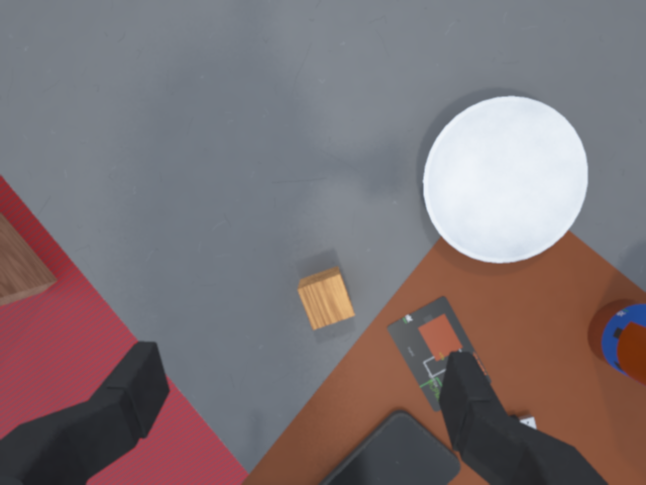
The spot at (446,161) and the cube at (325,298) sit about 0.14 meters from each other.
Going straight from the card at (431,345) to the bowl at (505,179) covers 0.14 meters.
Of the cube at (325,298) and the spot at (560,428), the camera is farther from the spot at (560,428).
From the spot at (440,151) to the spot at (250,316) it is 0.19 meters.
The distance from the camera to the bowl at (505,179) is 0.27 meters.
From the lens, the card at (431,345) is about 0.29 meters away.
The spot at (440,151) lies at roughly 0.25 meters from the camera.
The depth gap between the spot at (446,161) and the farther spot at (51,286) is 0.91 meters.
